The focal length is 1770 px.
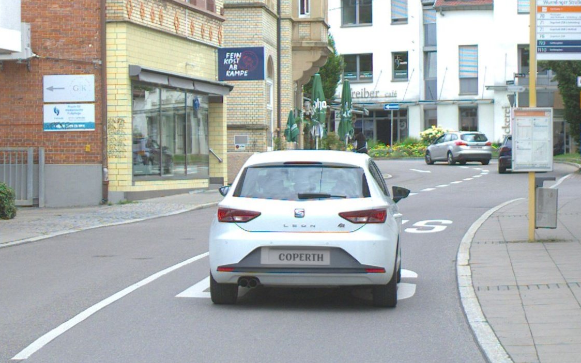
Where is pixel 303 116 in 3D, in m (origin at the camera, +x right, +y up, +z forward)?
(0.43, 2.17, 59.84)

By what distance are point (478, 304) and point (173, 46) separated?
26.1 m

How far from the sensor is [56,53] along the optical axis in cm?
3990

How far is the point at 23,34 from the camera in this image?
32.0 meters

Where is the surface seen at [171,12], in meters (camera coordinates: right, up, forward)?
(-2.84, 4.03, 42.43)

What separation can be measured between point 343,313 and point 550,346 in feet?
9.59

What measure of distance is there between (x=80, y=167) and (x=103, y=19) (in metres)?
3.34

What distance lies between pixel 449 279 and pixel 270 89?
36.1m

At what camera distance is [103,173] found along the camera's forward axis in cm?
3969

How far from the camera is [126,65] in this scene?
1558 inches

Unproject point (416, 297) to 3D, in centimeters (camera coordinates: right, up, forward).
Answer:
(125, -115, 1760)

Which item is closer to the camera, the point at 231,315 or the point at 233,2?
the point at 231,315

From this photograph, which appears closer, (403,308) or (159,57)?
(403,308)

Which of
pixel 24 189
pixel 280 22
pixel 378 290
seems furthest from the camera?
pixel 280 22

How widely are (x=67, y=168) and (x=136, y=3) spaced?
401cm

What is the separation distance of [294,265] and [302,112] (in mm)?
44495

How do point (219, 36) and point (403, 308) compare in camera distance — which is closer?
point (403, 308)

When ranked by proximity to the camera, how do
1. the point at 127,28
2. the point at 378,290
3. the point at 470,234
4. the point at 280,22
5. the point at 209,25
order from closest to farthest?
the point at 378,290 → the point at 470,234 → the point at 127,28 → the point at 209,25 → the point at 280,22

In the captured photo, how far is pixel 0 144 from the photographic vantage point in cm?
4002

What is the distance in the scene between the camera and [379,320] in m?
15.5

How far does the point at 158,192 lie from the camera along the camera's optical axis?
41.0 metres

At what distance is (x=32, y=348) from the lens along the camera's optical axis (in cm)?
1313

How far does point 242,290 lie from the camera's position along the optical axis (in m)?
15.8
